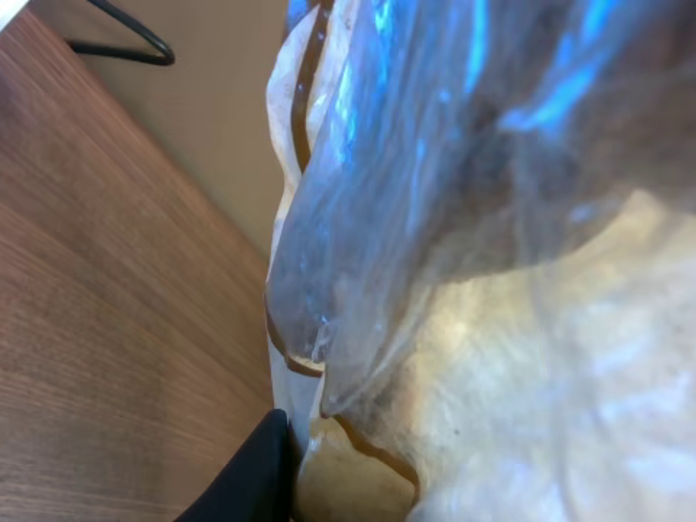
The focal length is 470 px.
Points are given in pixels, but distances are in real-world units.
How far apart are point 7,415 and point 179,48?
0.659 feet

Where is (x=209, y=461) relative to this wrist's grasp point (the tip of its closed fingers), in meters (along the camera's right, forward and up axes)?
(-0.101, 0.249, -0.113)

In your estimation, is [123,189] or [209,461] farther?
[209,461]

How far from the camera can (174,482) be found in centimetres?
30.5

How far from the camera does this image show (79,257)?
25.3 centimetres

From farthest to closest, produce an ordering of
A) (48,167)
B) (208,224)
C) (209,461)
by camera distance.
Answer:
(208,224) > (209,461) > (48,167)

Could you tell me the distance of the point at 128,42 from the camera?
255 millimetres

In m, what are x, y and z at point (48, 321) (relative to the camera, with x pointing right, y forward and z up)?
(-0.148, 0.231, -0.030)

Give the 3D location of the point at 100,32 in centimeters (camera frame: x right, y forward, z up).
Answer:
(-13.3, 25.0, 12.3)

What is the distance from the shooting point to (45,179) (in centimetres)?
23.7

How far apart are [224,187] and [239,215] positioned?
0.117 ft

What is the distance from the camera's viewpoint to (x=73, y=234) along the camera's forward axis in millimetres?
250

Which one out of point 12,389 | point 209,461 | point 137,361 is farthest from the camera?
point 209,461

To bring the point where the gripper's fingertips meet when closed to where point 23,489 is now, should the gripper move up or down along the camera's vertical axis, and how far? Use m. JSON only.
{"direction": "down", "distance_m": 0.068}

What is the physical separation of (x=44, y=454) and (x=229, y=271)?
0.658ft

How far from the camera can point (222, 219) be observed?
396mm

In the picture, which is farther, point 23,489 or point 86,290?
point 86,290

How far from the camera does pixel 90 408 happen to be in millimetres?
249

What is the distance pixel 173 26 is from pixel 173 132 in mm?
80

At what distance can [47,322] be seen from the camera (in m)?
0.23

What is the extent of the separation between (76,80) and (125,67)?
0.03 m

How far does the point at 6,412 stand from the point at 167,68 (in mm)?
194

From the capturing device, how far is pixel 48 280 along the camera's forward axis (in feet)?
0.76

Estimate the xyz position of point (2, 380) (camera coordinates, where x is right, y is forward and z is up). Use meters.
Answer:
(-0.153, 0.206, -0.053)

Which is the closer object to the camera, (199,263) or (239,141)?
(239,141)

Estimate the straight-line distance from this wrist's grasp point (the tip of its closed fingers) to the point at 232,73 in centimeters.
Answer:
23.6
